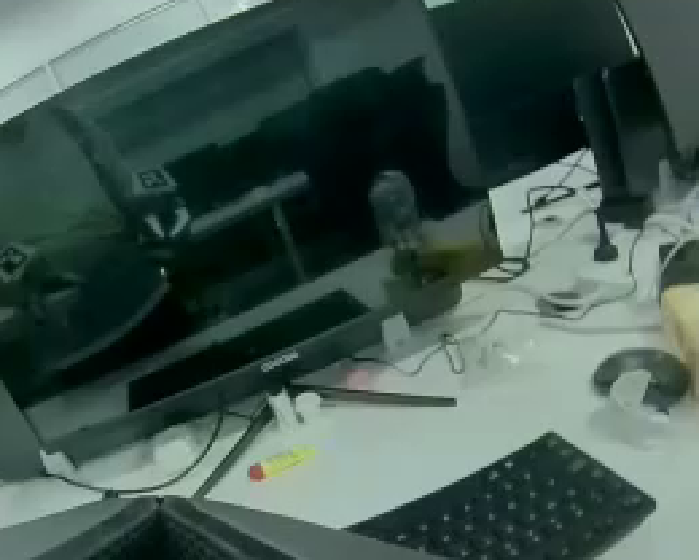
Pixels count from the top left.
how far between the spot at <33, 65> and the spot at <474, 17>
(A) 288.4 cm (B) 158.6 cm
A
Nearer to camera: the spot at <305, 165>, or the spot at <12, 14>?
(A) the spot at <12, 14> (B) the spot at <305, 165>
B
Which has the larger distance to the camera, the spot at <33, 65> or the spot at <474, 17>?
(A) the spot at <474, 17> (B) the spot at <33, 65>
B
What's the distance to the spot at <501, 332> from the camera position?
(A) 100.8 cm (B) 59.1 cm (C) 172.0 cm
B
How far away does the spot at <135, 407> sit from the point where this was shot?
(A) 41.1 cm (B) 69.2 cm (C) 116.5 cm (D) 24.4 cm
A
